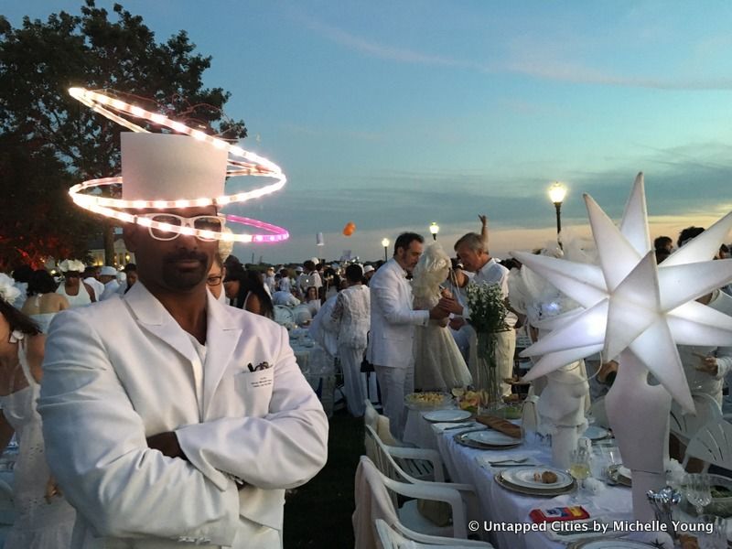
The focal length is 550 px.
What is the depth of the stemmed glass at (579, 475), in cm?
251.2
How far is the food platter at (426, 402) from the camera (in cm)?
444.5
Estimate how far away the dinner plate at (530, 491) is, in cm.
246.3
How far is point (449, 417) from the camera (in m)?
4.059
